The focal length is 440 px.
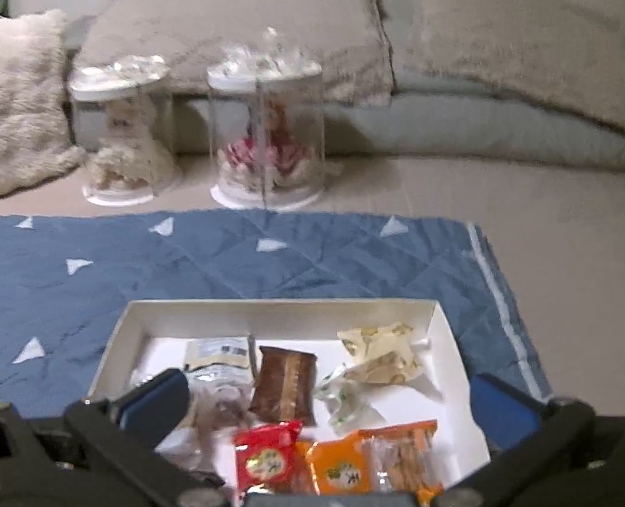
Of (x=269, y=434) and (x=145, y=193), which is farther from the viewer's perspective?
(x=145, y=193)

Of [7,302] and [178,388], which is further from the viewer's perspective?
[7,302]

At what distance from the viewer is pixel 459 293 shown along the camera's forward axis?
512 mm

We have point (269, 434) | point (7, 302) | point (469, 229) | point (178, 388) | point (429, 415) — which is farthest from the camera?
point (469, 229)

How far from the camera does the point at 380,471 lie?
0.294m

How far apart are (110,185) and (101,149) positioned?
0.227 ft

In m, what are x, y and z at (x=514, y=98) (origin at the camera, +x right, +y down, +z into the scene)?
(0.444, -0.352, 0.855)

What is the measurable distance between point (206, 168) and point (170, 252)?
329 millimetres

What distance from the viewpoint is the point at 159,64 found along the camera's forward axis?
68.0 centimetres

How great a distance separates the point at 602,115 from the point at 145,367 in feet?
3.413

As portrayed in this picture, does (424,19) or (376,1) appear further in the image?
(376,1)

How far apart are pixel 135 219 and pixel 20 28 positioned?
1.700 ft

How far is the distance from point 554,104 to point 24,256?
3.514 feet

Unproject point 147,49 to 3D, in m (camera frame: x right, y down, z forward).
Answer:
(-0.345, -0.425, 0.787)

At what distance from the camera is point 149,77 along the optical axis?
65.0 cm

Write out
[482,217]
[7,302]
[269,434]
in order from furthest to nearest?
[482,217] > [7,302] > [269,434]

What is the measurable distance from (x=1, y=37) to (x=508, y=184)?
3.516 feet

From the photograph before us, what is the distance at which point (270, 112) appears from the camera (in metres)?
0.637

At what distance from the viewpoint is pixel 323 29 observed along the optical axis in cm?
85.1

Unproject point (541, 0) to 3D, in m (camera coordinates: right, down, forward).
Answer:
(0.637, -0.734, 0.961)

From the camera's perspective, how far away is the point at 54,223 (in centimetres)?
62.0

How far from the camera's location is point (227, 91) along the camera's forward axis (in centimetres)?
61.6

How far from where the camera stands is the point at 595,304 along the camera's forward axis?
51.5cm
